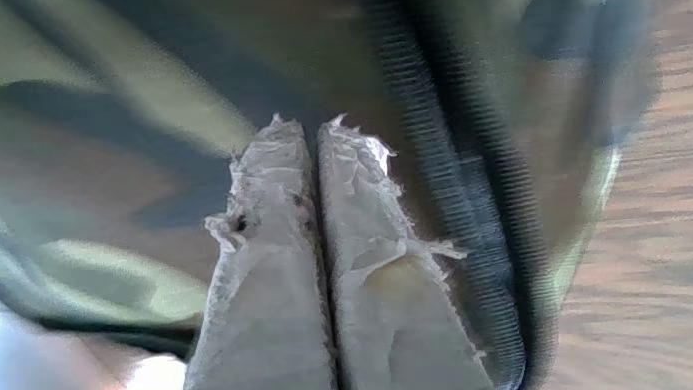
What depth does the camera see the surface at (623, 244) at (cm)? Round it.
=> 36 cm
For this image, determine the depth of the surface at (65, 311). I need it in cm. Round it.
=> 33 cm
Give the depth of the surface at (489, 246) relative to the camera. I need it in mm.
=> 184 mm
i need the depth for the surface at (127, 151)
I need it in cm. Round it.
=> 22 cm
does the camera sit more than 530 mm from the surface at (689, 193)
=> no
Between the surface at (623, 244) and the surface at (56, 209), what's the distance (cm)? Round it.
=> 29 cm
